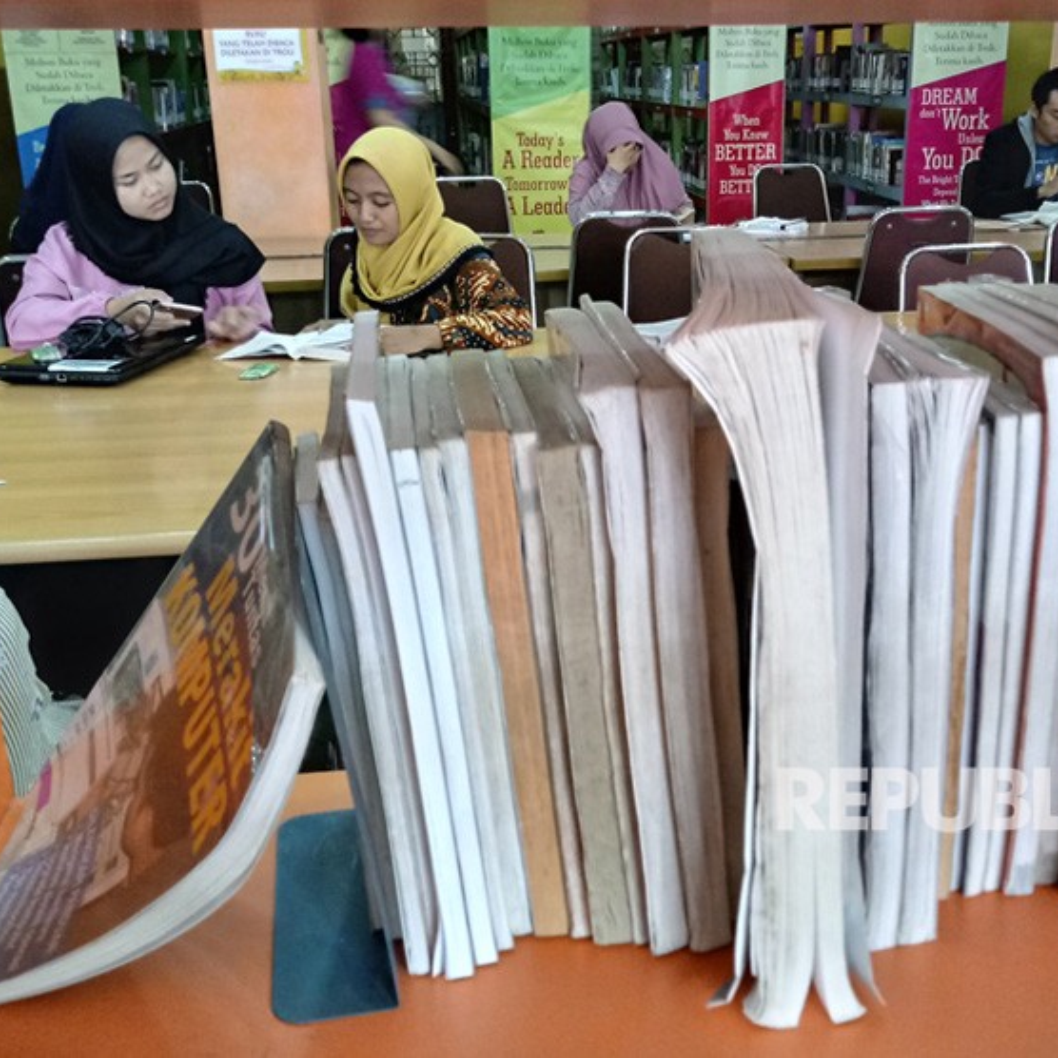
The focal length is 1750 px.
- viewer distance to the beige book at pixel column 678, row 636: 70.6 cm
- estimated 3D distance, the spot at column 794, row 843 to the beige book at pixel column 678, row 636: 9.4 cm
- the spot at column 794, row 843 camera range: 69.4 cm
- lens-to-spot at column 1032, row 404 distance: 71.6 cm
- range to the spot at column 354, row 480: 68.9 cm
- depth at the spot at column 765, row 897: 70.2 cm
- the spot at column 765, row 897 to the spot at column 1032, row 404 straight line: 22.8 cm
